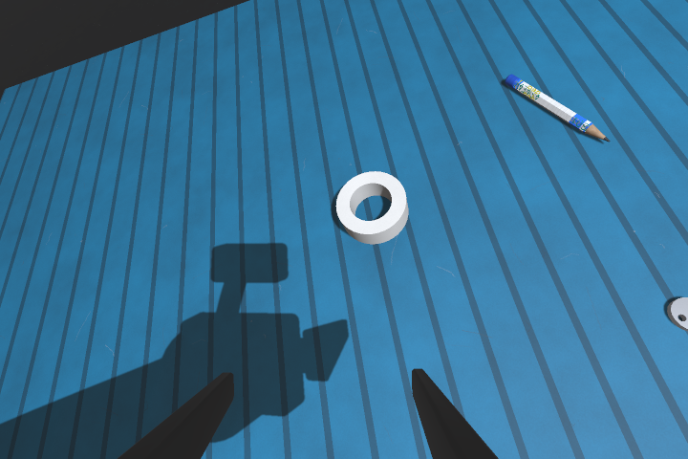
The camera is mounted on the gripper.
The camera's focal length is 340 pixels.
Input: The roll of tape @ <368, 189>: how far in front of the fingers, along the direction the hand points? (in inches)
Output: About 5.9 inches along the axis.
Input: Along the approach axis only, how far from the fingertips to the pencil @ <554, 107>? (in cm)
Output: I'd say 14.6 centimetres.
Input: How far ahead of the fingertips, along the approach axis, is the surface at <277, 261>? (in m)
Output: That'd be 0.152 metres.
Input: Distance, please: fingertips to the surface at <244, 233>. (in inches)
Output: That's about 7.7 inches.
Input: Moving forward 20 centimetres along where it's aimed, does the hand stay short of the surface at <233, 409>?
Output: no
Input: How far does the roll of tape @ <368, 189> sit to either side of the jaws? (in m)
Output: Roughly 0.025 metres right.
